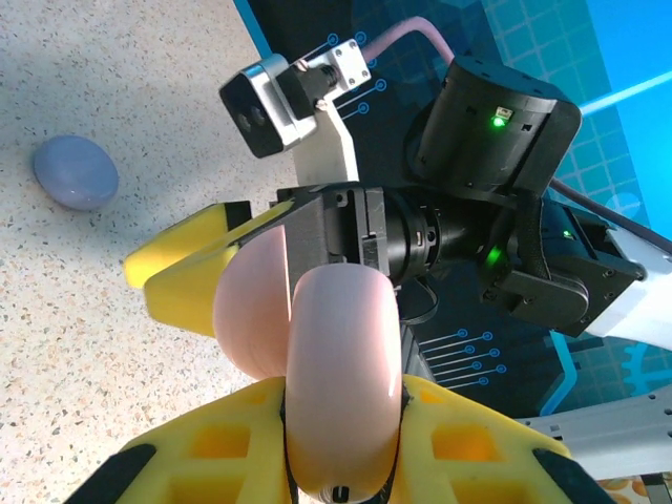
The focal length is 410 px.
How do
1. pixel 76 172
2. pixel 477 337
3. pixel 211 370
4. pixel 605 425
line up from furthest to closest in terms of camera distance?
pixel 477 337 > pixel 605 425 > pixel 211 370 > pixel 76 172

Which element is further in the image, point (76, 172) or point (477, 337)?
point (477, 337)

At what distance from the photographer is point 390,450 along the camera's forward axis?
6.7 cm

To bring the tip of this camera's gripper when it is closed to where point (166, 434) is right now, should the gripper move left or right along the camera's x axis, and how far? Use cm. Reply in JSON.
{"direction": "left", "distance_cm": 3.0}

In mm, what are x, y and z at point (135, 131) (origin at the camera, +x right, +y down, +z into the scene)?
(-164, -98, 333)

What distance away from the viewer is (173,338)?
30.0 cm

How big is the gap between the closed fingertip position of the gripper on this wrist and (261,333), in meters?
0.051

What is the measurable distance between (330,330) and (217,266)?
3.17 inches

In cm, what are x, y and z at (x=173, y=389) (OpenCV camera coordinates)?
(-11.4, 9.7, 28.6)

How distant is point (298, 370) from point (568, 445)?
15.70 inches

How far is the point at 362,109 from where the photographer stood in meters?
0.644

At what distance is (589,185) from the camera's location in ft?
1.936

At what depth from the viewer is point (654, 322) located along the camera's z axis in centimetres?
24.8

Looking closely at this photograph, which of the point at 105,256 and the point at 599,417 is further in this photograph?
the point at 599,417

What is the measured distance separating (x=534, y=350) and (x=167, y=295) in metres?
0.725

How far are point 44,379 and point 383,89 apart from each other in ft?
1.849

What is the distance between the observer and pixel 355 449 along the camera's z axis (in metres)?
0.064

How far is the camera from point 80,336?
0.242 m

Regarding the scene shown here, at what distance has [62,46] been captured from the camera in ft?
0.974

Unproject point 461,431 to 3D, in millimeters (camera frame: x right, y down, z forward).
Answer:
(22, 31, 70)

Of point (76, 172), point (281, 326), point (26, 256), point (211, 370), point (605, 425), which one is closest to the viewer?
point (281, 326)

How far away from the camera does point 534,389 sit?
744 millimetres

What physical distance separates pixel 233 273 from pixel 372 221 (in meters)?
0.065

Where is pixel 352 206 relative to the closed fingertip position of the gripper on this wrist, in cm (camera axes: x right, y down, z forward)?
(0.5, -5.2, 7.0)

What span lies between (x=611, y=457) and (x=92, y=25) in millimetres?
566

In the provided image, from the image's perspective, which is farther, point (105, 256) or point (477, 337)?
point (477, 337)

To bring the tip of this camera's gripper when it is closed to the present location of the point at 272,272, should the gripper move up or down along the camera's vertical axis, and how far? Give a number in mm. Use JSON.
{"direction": "up", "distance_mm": 27}
